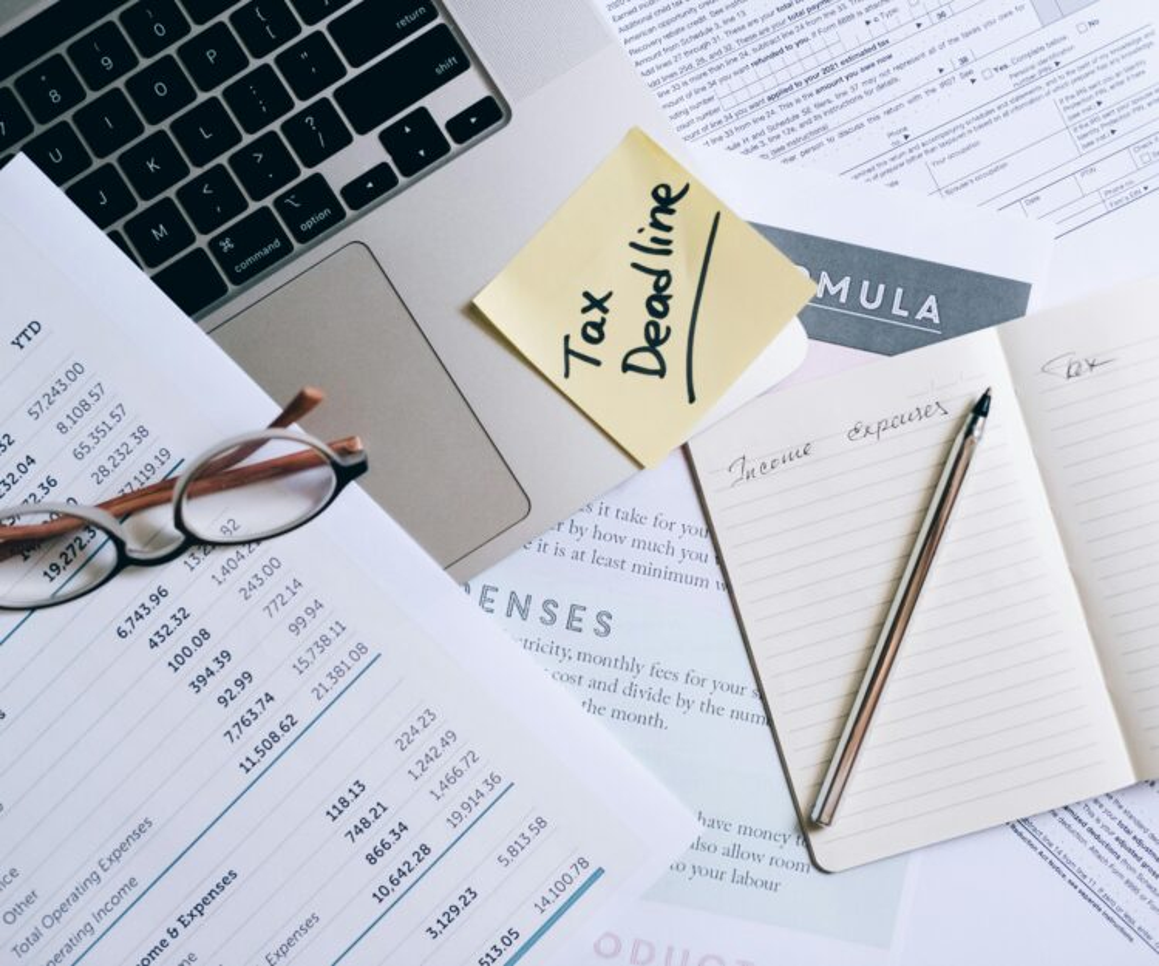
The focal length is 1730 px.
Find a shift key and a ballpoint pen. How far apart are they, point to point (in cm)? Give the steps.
Shift key: at (402, 79), depth ≈ 51.4 cm
Ballpoint pen: at (900, 612), depth ≈ 54.6 cm
Gap across the image ≈ 22.3 cm
Depth gap = 54.6 - 51.4 = 3.2 cm
Straight-line distance = sqrt(gap across the image^2 + depth gap^2) = sqrt(22.3^2 + 3.2^2) = 22.5 cm
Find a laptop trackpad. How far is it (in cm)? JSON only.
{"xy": [380, 399], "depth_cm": 52.4}
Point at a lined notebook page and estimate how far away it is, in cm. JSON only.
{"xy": [966, 628], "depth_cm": 54.9}
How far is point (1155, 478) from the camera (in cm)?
54.9
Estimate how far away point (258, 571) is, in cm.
51.2
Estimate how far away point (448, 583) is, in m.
0.515
